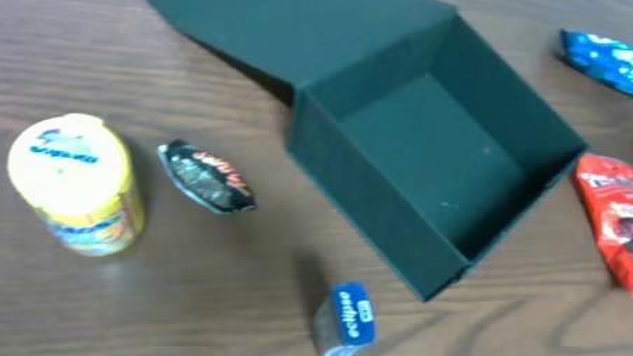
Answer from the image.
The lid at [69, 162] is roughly 2.2 inches across.
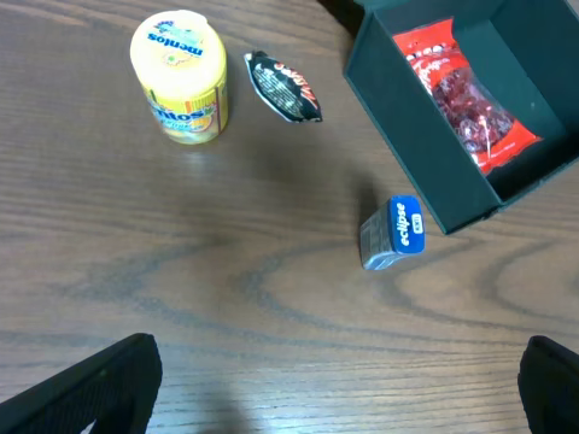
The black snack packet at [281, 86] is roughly 1.4 inches across.
